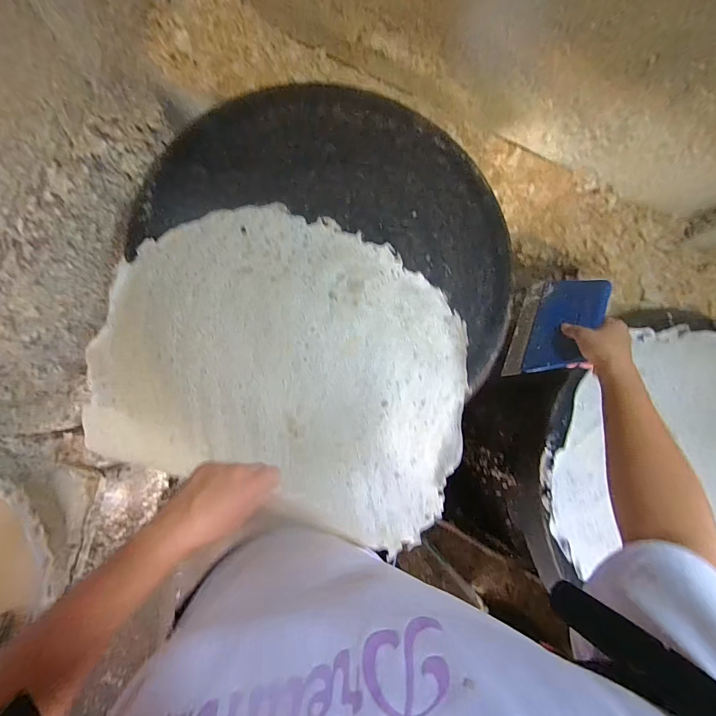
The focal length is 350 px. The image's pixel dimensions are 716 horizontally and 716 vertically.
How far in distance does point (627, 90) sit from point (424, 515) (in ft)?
2.544

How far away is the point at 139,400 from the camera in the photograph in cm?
50.6

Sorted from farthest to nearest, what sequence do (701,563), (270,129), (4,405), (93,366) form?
1. (4,405)
2. (270,129)
3. (93,366)
4. (701,563)

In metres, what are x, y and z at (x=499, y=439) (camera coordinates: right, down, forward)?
(0.306, 0.178, 0.753)

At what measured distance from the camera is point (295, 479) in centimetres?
51.8

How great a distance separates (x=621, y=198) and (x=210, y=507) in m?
0.974

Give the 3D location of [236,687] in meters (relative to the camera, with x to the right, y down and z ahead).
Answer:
(-0.069, 0.187, 0.196)

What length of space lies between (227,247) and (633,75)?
0.705 meters

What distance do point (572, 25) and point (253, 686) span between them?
862 mm

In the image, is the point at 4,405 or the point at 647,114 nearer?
the point at 647,114

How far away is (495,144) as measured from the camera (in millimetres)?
753

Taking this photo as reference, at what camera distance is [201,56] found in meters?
0.661

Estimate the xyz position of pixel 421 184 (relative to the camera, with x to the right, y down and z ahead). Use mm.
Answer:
(110, -301, 603)

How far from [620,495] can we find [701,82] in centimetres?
64.7

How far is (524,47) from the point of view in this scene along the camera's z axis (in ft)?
1.903

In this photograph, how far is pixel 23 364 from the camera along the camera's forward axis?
0.681m

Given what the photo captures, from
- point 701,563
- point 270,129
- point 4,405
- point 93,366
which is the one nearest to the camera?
point 701,563

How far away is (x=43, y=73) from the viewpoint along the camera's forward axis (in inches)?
20.67

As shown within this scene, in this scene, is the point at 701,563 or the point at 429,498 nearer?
the point at 701,563

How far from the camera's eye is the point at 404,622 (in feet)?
0.716

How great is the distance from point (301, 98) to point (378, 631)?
719 mm

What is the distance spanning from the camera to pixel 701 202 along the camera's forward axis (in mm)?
711
